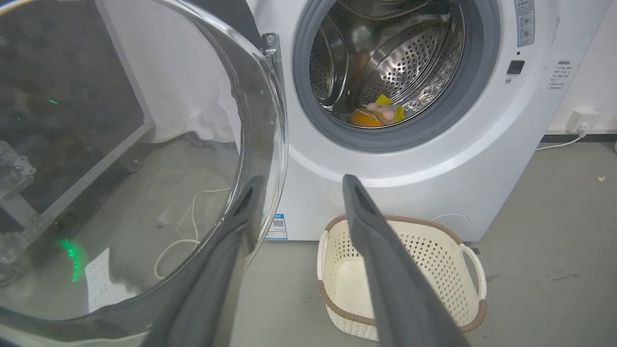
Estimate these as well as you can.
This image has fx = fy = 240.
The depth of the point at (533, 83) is 38.7 cm.
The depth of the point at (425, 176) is 51.6 cm.
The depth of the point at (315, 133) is 48.9 cm.
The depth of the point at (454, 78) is 44.9 cm.
